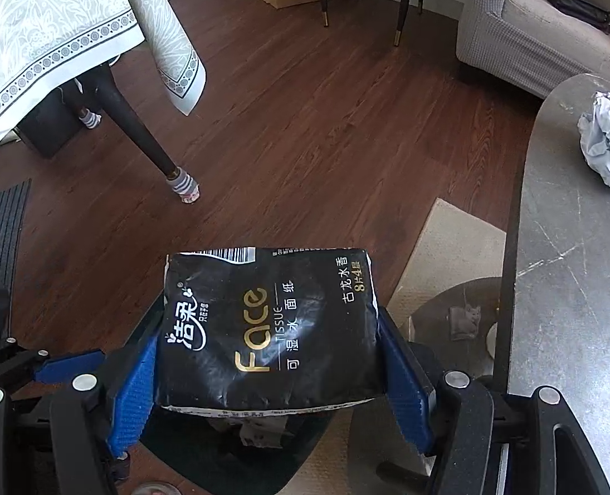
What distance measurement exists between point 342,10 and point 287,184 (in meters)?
1.00

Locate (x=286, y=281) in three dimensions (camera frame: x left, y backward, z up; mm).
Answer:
(6, -112, -11)

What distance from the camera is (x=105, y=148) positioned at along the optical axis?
0.86 meters

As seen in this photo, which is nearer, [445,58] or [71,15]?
[71,15]

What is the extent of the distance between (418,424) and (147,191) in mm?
836

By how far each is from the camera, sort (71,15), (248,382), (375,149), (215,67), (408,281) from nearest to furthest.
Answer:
(248,382) < (71,15) < (408,281) < (375,149) < (215,67)

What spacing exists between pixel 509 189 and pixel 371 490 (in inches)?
28.92

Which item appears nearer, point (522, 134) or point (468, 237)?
point (468, 237)

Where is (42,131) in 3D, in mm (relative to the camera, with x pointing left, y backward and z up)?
(801, -774, 347)

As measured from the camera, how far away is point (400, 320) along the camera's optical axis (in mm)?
615

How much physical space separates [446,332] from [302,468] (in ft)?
1.06

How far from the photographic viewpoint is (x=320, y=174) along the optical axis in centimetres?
78.2

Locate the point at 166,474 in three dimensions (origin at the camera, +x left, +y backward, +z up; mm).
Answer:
(235, -483, -419)

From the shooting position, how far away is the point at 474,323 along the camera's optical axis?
472mm

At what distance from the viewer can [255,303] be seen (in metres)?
0.11

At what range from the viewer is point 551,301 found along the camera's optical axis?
3.74 inches

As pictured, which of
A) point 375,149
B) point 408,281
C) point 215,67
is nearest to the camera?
point 408,281

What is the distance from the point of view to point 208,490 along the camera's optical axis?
253 millimetres

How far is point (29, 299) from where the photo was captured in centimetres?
63.7

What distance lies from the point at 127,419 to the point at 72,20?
1.375 ft

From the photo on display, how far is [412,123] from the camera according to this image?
0.86 m

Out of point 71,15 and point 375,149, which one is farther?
point 375,149

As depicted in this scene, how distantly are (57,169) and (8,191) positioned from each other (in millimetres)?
228
